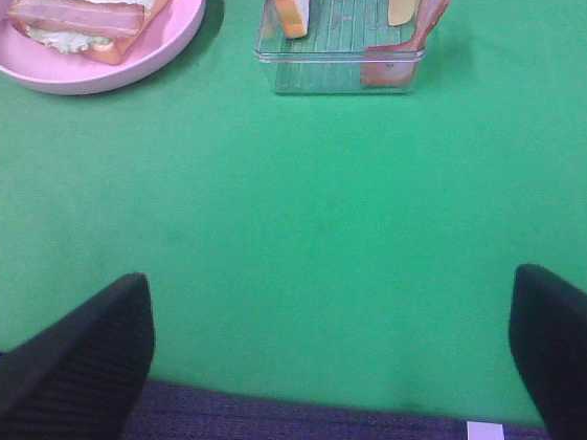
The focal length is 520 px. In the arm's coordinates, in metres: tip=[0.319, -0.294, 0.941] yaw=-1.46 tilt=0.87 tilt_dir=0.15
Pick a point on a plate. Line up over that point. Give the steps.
Plate: at (41, 68)
Spot straight below the gripper: (332, 398)
Offset right in the image ≈ -0.255 m
Offset up in the image ≈ 0.273 m
Image right, in the arm's axes = (cos(yaw), sin(yaw)) = (cos(-1.46), sin(-1.46)) = (0.111, -0.994)
Image up, in the arm's axes = (-sin(yaw), cos(yaw)) = (0.994, 0.111)
Move = offset right * image right + offset up * image up = -0.255 * (0.111, -0.994) + 0.273 * (0.994, 0.111) = (0.243, 0.284) m
Goal = tip + move = (0.319, -0.294) + (0.243, 0.284) = (0.562, -0.010) m
Distance to move = sqrt(0.243^2 + 0.284^2) = 0.374 m
Already lined up (within 0.02 m)? 0.374 >= 0.02, so no
